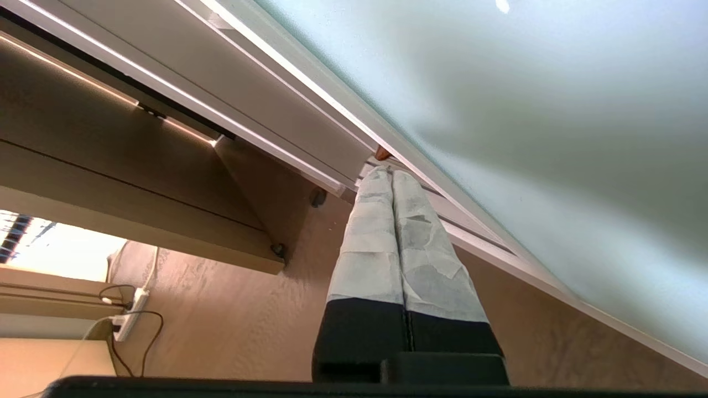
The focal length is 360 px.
What's the camera's distance to point [257, 363]?
97.8 cm
Check whether the distance from the camera to point [561, 375] is below 100 cm. Write 1 for yes and 0 for no.
1
Point [277, 237] is how far from point [211, 225]?
23.1 cm
Looking at this photo, what's the depth of point [211, 225]?
92.0 cm
Identify the one closer to the camera: point [277, 237] or point [111, 216].
point [111, 216]
What's the depth of point [305, 216] in this frame?
105.3 cm
Give me the depth of point [282, 302].
99.4 cm
